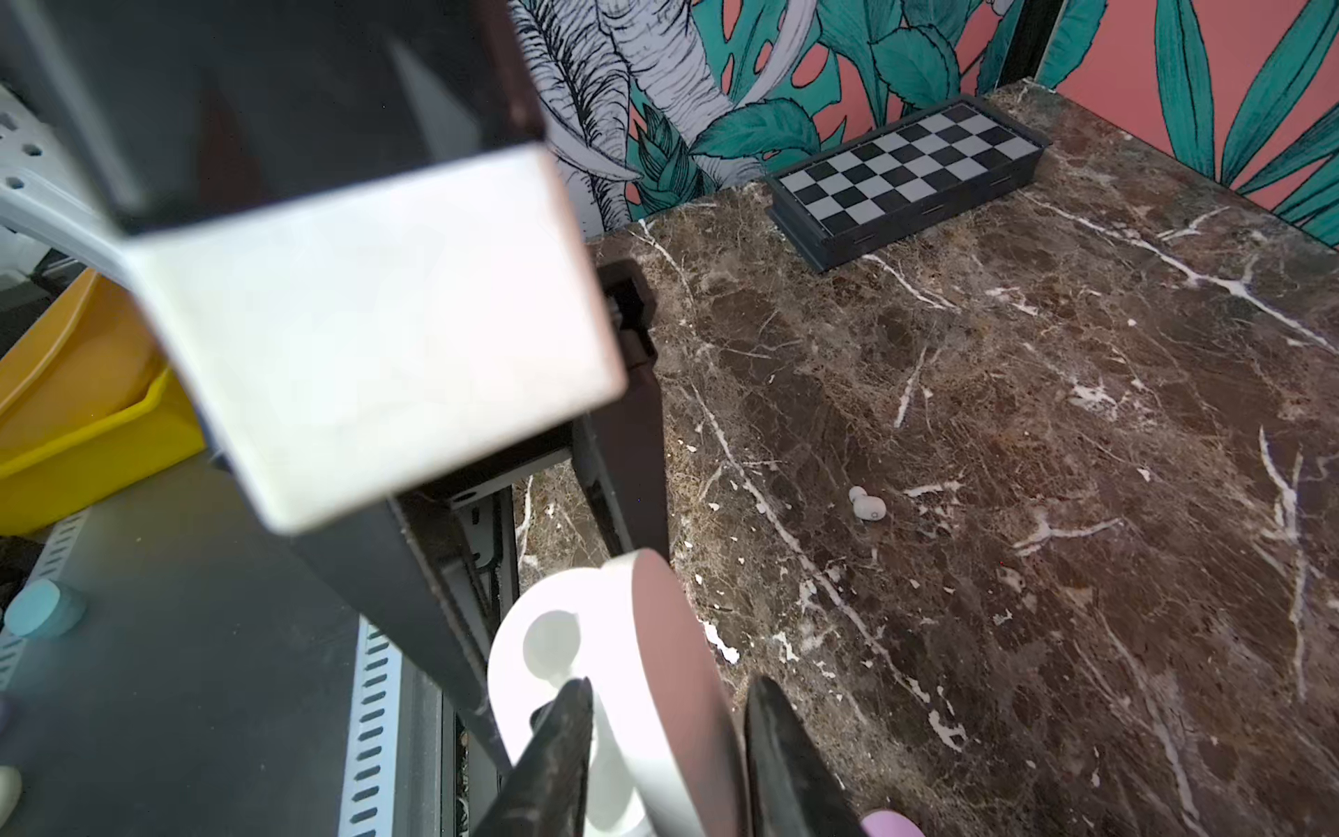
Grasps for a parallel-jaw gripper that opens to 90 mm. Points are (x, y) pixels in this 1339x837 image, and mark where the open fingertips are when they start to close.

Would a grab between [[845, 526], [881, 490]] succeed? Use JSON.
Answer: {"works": true}

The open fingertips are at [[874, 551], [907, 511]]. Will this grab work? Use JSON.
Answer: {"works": false, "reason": "misses"}

